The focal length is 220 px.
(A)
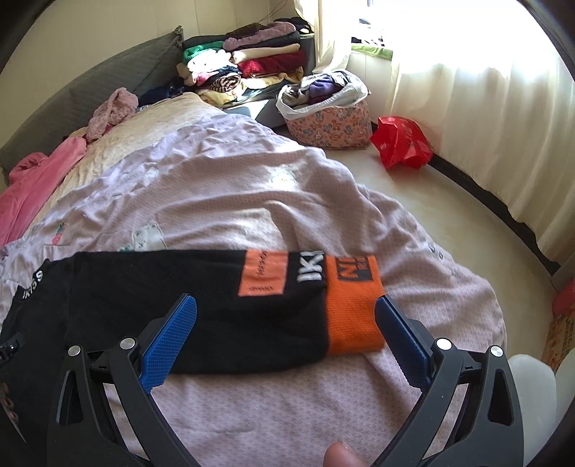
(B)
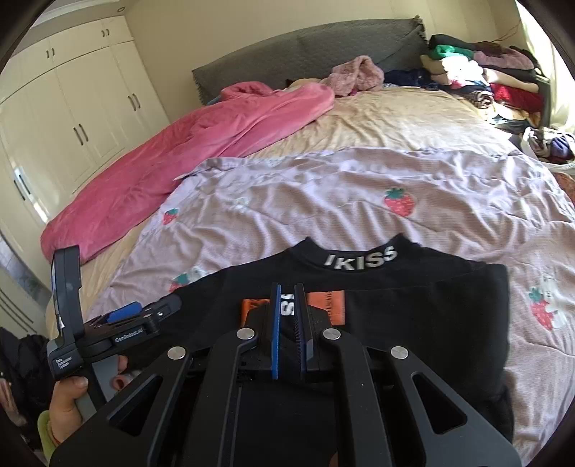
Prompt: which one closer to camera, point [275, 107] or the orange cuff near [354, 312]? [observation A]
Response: The orange cuff near [354, 312] is nearer.

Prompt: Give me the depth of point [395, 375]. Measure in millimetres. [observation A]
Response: 128 mm, roughly.

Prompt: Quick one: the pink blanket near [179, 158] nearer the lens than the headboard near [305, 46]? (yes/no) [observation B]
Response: Yes.

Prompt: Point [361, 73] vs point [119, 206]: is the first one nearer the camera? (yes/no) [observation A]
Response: No.

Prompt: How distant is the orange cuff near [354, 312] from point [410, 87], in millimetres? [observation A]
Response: Straight line: 1342 mm.

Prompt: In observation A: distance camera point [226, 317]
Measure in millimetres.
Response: It's roughly 171 mm from the lens.

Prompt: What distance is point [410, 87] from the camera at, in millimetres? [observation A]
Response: Looks like 895 mm.

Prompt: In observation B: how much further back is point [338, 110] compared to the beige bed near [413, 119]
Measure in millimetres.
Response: It's 298 mm deeper.

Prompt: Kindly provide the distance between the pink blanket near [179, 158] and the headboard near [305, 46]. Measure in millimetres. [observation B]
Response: approx 1517 mm

